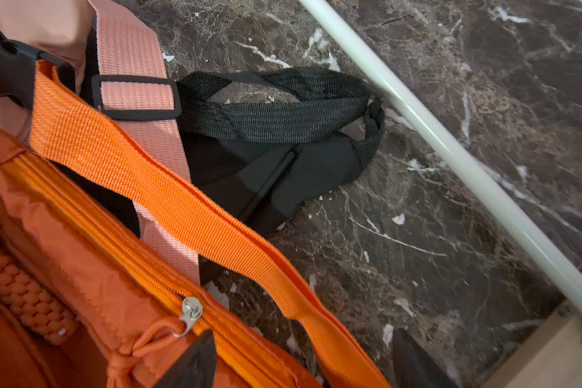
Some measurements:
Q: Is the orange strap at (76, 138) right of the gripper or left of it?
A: left
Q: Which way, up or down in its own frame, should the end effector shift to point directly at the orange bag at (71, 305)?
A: down
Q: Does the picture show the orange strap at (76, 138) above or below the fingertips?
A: above
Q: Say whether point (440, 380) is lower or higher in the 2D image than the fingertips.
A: lower
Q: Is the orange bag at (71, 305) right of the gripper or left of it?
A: left
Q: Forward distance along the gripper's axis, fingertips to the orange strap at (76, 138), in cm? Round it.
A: 7 cm
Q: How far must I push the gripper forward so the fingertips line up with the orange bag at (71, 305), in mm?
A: 36 mm
